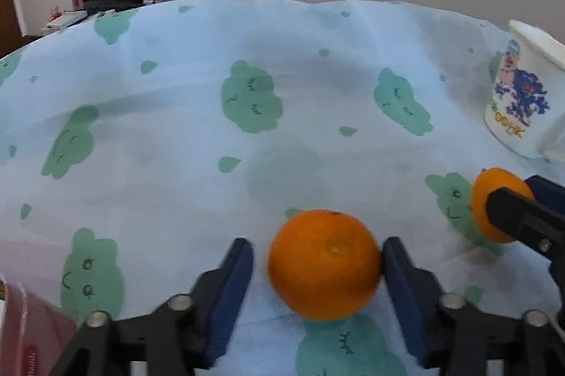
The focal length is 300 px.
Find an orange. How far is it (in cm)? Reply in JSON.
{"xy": [323, 257], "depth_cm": 10.0}
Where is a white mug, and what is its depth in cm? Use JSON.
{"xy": [544, 84], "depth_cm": 16.7}
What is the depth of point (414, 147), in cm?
20.3
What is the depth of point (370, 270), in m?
0.10
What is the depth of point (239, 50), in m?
0.21
